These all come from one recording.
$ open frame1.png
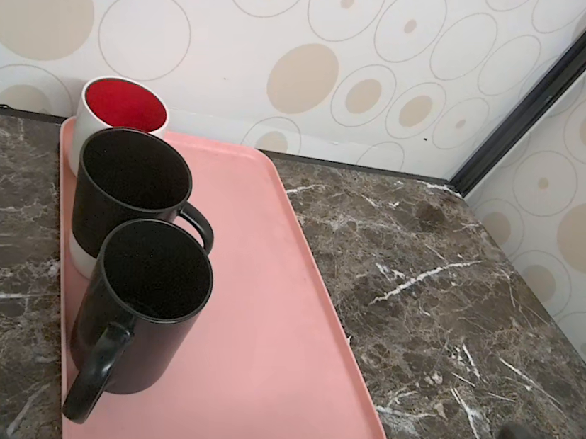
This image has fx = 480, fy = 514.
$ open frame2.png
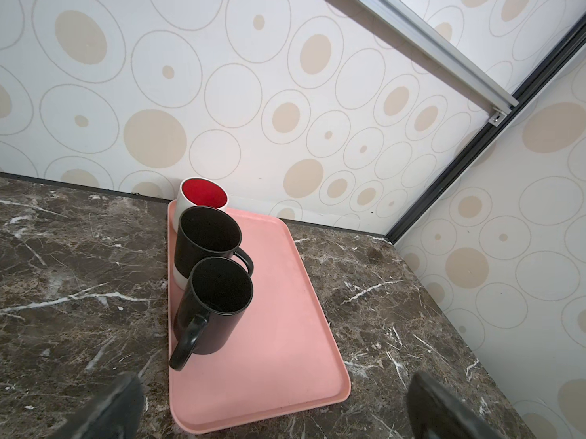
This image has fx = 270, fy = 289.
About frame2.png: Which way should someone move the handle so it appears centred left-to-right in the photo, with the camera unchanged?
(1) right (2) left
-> 1
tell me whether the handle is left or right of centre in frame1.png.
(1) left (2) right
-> 1
